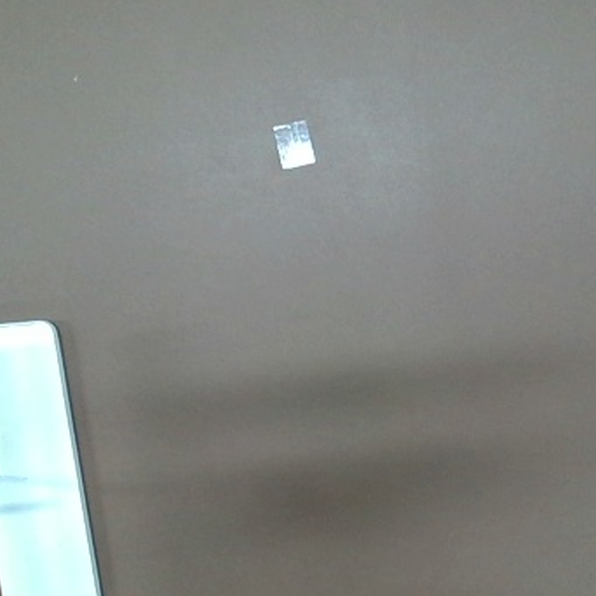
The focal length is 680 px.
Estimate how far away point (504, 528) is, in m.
0.533
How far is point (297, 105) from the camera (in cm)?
47.8
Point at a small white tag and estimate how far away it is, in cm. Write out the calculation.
Location: (291, 136)
Opposite edges: (289, 124), (299, 167)
Size in pixels = sqrt((299 - 289)^2 + (167 - 124)^2) = 44 px
True size ≈ 3.0 cm
Distance = focal length * true size / size in pixels = 680 * 3.0 / 44 = 46.4 cm
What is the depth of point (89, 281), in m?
0.501
